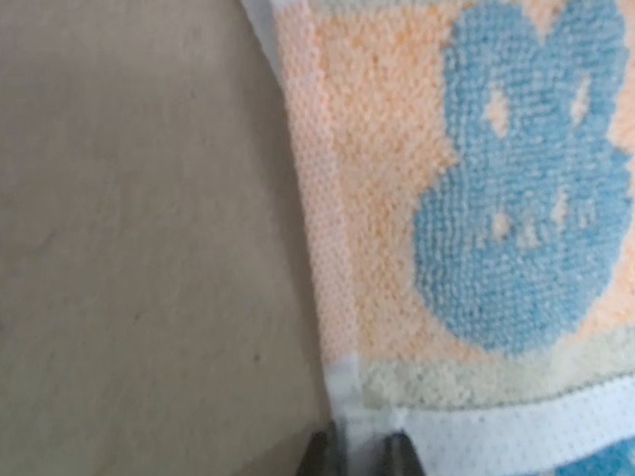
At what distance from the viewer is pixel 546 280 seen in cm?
8.8

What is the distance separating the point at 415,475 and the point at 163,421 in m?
0.045

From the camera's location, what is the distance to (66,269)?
3.59 inches

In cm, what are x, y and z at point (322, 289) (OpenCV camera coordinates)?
(0.1, 0.8, 9.0)

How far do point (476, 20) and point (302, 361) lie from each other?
2.52 inches

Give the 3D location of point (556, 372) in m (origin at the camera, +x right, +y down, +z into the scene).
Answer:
(0.045, 0.023, 0.094)

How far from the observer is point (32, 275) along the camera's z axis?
9.0cm

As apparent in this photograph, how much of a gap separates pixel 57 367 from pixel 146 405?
1.6 cm

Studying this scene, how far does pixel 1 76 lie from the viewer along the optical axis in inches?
3.38

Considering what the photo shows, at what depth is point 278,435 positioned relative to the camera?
0.328 ft

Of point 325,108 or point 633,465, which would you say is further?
point 633,465

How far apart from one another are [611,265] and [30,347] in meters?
0.102

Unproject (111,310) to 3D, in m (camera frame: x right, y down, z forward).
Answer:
(-0.035, 0.011, 0.093)

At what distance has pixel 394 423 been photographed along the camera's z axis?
0.093 metres

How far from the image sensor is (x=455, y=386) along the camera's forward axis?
92 mm

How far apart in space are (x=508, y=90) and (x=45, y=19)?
0.077 meters

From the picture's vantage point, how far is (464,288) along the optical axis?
0.087 meters

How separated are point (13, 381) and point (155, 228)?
3.2 cm

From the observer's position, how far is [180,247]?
0.093 metres

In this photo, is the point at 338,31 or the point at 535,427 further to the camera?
the point at 535,427
